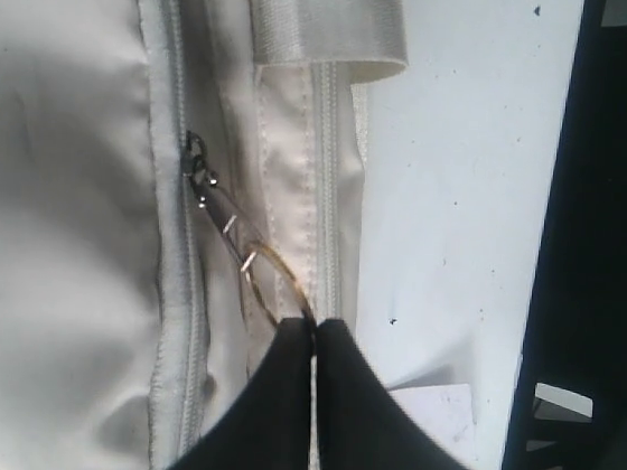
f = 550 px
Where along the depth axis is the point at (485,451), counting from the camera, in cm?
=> 32.2cm
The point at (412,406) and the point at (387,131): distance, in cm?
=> 15.0cm
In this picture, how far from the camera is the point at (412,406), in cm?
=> 30.7cm
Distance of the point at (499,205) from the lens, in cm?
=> 29.7cm
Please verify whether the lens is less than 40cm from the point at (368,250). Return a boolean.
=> true
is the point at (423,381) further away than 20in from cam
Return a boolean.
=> false
